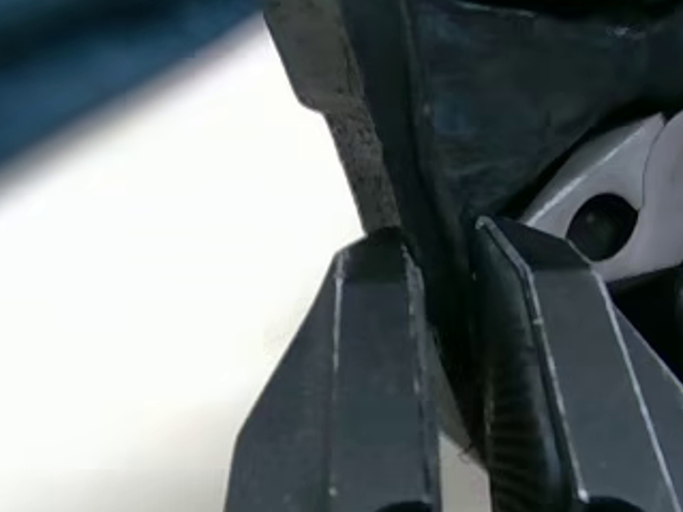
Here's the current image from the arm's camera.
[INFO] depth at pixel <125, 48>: 325 mm.
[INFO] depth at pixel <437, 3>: 92 mm.
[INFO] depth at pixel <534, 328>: 71 mm.
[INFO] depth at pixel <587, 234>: 112 mm.
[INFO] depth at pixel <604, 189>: 109 mm.
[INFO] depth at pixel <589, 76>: 104 mm.
